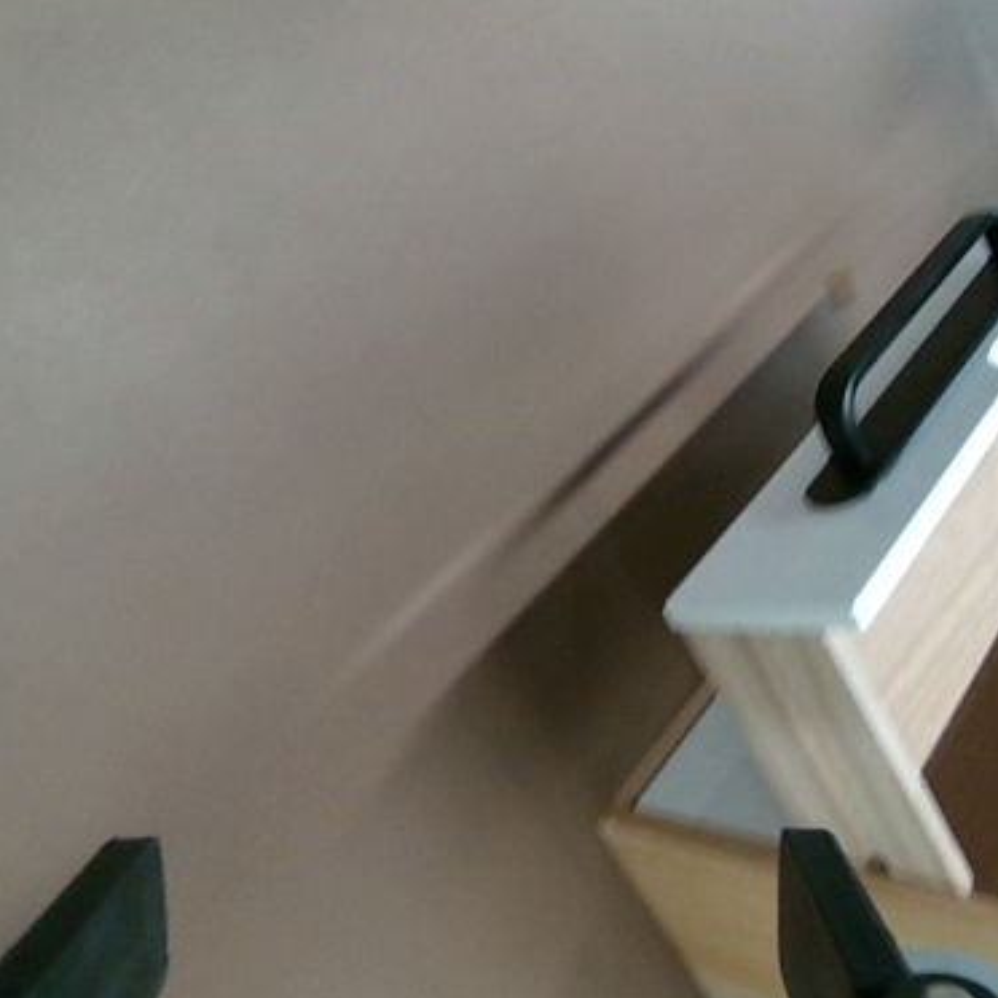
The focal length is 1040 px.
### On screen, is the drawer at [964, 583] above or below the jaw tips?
In the shot, the drawer at [964, 583] is above the jaw tips.

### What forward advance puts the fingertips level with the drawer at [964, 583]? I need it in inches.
About 11.2 in along the axis.

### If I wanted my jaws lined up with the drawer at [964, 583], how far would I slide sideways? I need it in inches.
Looks like 7.6 in right.

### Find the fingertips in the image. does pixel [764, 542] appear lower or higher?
In the image, pixel [764, 542] appears higher than the fingertips.

